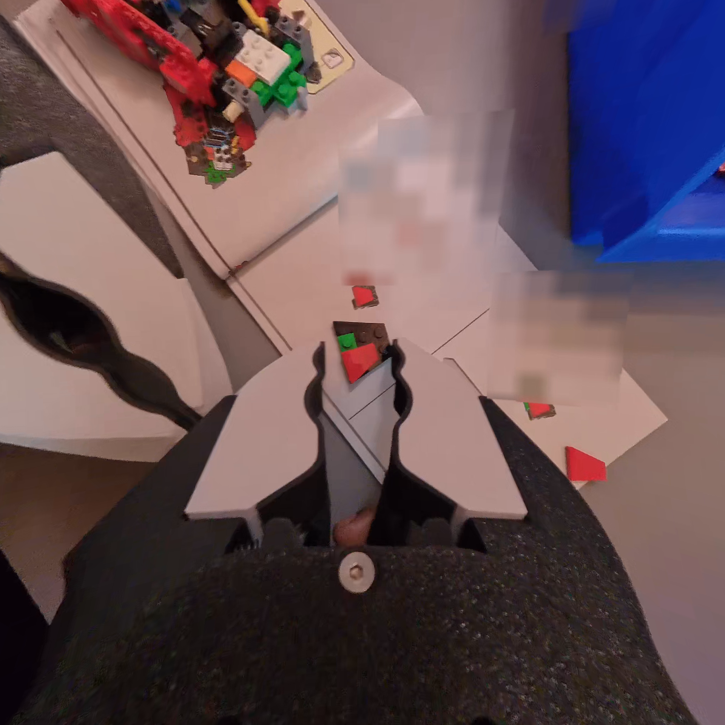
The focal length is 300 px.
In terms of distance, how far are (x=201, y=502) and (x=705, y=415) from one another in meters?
0.216

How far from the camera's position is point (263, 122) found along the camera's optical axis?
0.156 m

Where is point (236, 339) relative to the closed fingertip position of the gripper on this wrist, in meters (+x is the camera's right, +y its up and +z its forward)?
(-0.061, 0.002, 0.008)

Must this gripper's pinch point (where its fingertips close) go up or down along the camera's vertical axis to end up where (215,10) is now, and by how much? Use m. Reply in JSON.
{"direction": "up", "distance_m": 0.169}

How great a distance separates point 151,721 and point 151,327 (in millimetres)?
83

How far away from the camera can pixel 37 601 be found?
0.145 m

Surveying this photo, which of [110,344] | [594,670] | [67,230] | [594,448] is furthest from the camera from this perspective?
[594,448]

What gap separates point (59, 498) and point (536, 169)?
0.289m

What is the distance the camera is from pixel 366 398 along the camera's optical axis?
14.9cm

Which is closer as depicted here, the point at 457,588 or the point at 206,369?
the point at 457,588

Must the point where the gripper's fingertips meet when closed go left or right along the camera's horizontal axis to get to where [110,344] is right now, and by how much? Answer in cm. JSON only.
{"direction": "left", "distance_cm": 9.9}

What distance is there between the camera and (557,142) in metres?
0.157

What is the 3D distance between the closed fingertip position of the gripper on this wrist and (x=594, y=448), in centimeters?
12.4

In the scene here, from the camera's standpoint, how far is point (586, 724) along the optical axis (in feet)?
0.120

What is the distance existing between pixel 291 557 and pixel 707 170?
5.45 inches

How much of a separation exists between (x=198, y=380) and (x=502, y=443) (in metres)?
0.089

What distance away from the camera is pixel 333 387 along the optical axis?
149mm

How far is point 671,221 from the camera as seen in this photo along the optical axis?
103 mm

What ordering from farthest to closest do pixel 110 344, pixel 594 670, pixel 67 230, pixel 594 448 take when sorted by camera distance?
pixel 594 448, pixel 110 344, pixel 67 230, pixel 594 670

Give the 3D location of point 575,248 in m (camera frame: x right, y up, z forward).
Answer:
(0.107, 0.058, 0.153)

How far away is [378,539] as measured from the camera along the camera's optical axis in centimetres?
14.4

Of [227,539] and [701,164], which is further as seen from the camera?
[701,164]

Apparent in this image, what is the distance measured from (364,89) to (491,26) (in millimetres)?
79

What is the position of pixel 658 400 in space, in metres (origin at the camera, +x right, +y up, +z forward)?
(0.144, -0.019, 0.147)

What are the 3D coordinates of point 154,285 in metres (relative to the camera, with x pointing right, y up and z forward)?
(-0.061, 0.023, 0.089)

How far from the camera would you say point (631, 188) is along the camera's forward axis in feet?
0.359

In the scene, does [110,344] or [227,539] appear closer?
[227,539]
